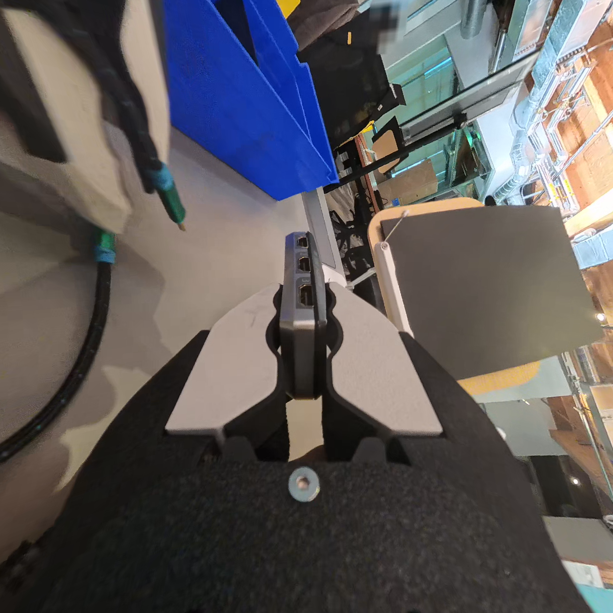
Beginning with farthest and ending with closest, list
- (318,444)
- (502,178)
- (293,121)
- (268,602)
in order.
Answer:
(502,178) → (318,444) → (293,121) → (268,602)

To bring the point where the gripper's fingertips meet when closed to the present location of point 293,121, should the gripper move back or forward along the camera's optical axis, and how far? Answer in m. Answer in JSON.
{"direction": "forward", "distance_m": 0.117}

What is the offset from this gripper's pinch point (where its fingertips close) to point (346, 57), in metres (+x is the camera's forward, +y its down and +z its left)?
(1.202, -1.290, -0.212)

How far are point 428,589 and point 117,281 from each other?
0.658ft

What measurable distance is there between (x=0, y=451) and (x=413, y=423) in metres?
0.161

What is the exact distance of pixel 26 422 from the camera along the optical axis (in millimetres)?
116

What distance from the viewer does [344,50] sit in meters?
1.327

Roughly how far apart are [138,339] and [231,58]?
0.219 m

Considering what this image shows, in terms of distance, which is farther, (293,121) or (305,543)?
(293,121)

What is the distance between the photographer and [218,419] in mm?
65

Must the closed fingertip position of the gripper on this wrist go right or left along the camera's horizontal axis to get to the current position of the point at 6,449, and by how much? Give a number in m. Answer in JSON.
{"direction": "left", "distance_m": 0.124}

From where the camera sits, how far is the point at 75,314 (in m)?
0.143

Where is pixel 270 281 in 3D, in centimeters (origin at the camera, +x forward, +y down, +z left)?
(33.9, -3.3, 4.7)

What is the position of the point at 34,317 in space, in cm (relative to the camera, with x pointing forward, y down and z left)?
(12.8, 0.5, 13.6)

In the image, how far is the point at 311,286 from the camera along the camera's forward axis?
0.354 feet

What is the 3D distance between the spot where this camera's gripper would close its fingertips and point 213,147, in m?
0.242

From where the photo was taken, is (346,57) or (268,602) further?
(346,57)

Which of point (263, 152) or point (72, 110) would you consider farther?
point (263, 152)

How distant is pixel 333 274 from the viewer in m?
0.578

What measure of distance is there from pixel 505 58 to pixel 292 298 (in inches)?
232.24

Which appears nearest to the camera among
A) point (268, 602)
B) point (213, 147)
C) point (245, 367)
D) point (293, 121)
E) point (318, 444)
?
point (268, 602)

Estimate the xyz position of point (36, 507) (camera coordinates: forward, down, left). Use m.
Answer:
(0.112, 0.088, 0.118)

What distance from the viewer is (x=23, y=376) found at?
0.119 meters

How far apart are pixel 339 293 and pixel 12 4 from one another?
131mm

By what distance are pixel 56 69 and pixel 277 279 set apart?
27.6cm

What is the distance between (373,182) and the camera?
2.413m

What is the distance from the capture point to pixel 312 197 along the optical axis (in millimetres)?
605
